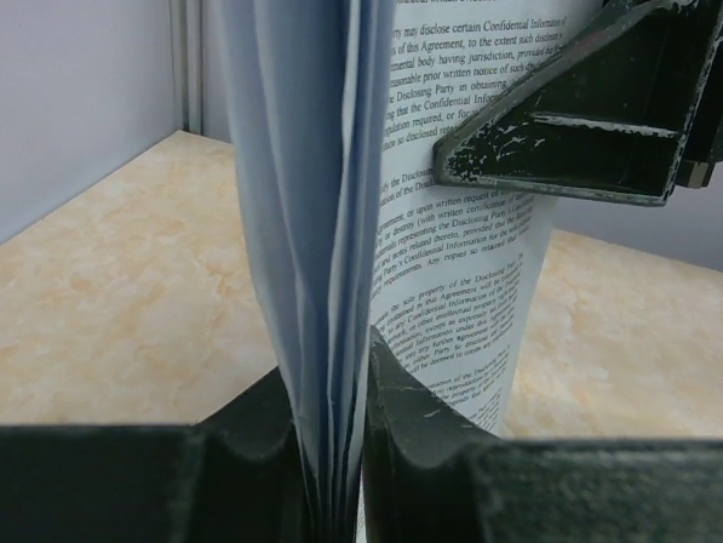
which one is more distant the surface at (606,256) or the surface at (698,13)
surface at (606,256)
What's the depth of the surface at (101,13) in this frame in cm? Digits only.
46.2
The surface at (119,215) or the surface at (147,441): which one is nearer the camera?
surface at (147,441)
